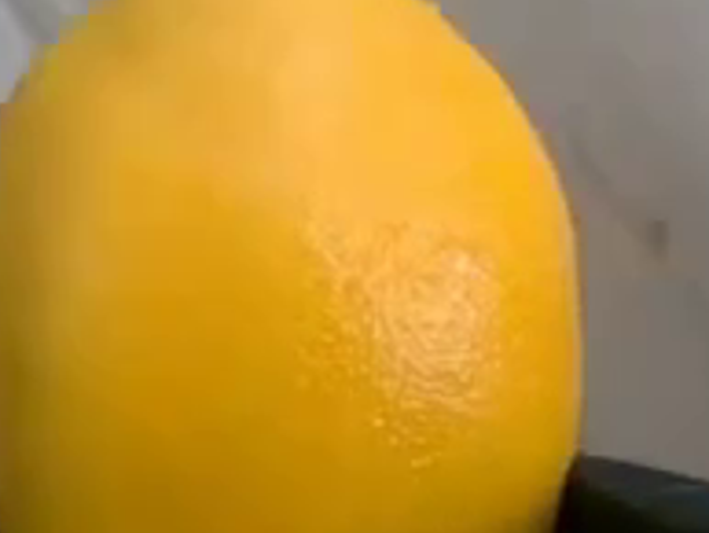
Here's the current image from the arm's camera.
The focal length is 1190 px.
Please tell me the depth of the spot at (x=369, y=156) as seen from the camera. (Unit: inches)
about 3.2in
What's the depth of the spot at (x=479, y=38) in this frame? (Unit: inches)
about 5.8in
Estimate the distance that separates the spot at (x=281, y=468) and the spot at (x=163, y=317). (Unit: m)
about 0.012m
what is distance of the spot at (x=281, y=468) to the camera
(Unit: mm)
about 78mm
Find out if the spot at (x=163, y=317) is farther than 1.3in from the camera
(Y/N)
Y
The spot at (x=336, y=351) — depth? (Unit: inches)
about 3.1in
